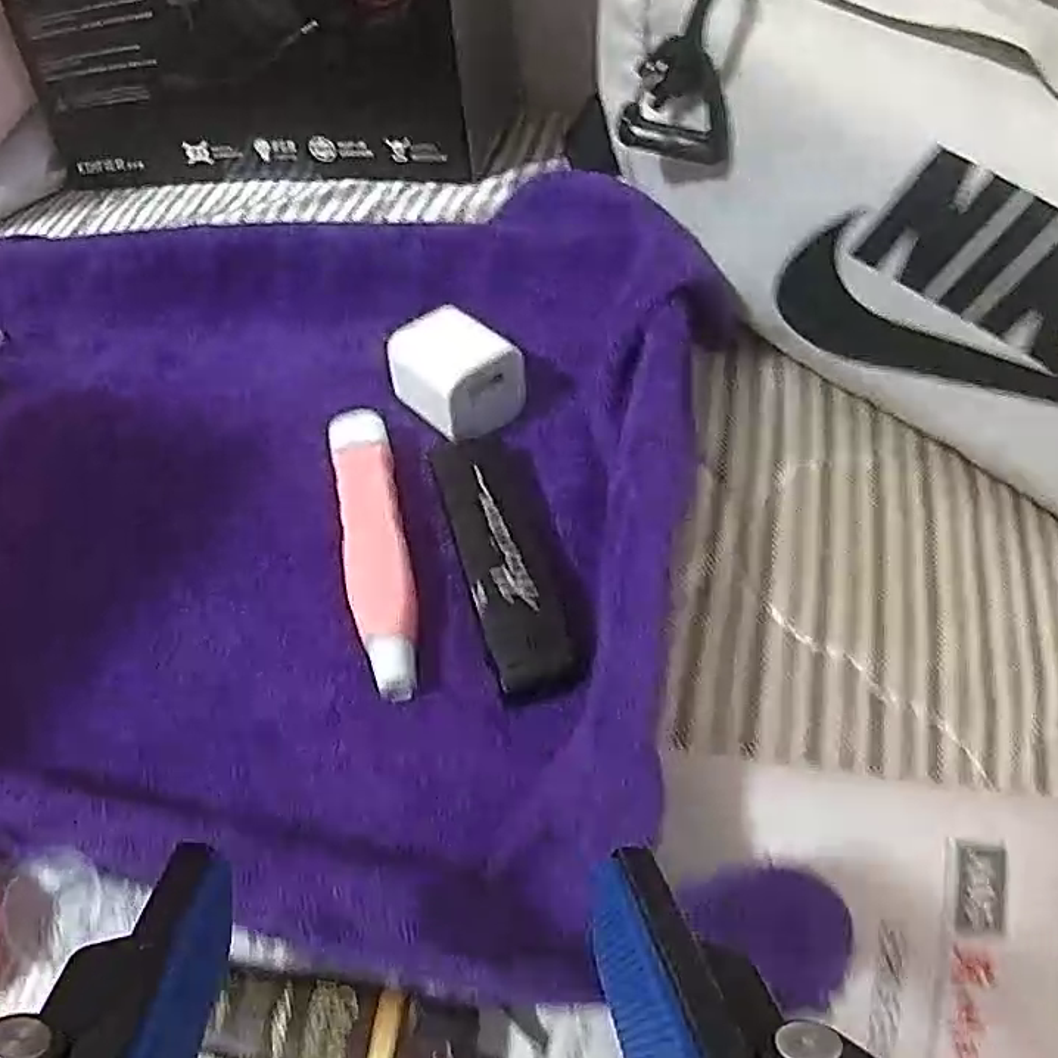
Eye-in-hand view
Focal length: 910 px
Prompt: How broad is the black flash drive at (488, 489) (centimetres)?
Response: Approximately 2.4 centimetres.

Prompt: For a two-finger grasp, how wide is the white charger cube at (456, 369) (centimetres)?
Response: About 4.2 centimetres across.

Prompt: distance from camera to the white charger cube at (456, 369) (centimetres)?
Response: Maybe 24.0 centimetres.

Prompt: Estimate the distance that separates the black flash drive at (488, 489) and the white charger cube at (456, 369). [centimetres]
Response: Approximately 3.7 centimetres.

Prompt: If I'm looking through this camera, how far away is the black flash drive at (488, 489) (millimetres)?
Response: The camera is 233 millimetres from the black flash drive at (488, 489).

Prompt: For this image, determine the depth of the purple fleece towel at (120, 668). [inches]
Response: It's roughly 9.2 inches from the lens.

